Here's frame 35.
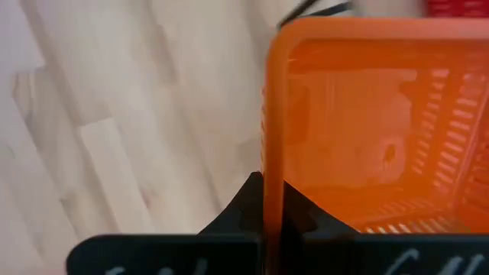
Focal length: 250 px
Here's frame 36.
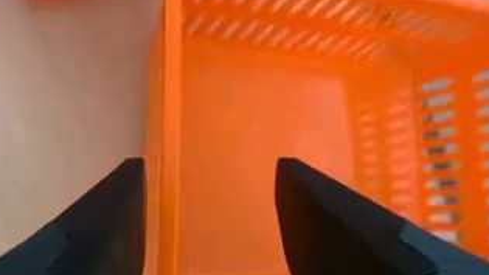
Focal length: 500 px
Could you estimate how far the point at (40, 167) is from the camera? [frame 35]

297 mm

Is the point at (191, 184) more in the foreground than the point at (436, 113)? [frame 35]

no

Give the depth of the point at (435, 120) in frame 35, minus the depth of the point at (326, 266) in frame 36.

95 mm

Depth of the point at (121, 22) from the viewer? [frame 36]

186 mm

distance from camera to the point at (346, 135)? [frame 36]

224 mm

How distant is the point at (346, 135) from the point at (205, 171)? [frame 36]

67 mm

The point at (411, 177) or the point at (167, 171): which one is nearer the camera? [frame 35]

the point at (411, 177)

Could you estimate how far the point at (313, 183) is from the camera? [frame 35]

182 mm

